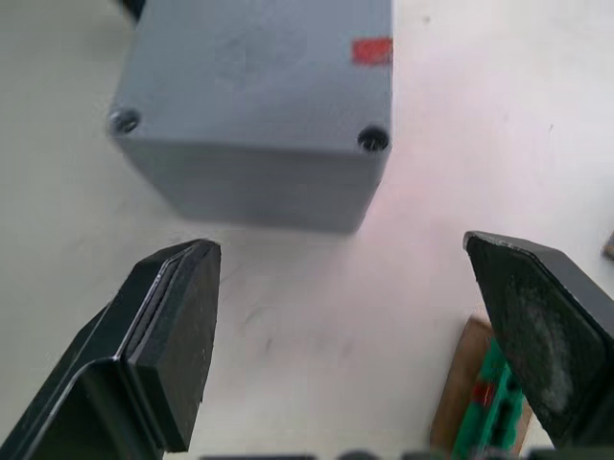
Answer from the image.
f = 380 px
Kindly provide the distance between the surface at [276, 341] and the lid at [251, 67]. Roughly is fine. Roughly 9 cm.
Is the lid at [251, 67] further away from the camera than the surface at [279, 379]? No.
Depth reading at the surface at [368, 170]? Roughly is fine. Roughly 10 cm.
How far does the camera sit from the surface at [276, 341]? Roughly is fine. Roughly 13 cm.
So which is further, the surface at [487, 424] or the surface at [322, 137]? The surface at [487, 424].
how far the surface at [322, 137] from the surface at [484, 372]
Roughly is fine. Roughly 9 cm.
From where the camera stands, is the surface at [484, 372] or the surface at [571, 378] closer? The surface at [571, 378].
